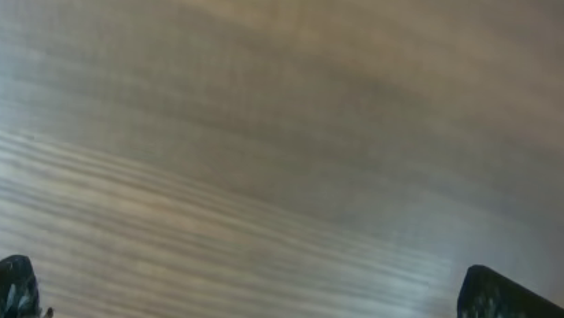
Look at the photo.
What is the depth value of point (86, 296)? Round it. Approx. 9 inches
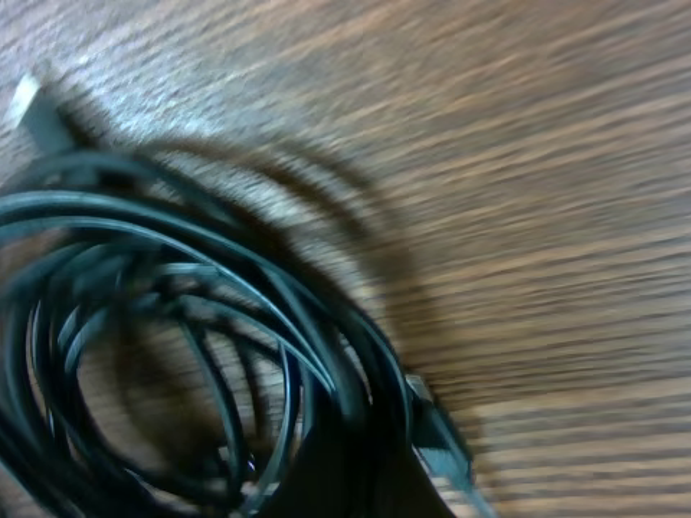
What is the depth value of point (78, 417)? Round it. Approx. 5 inches
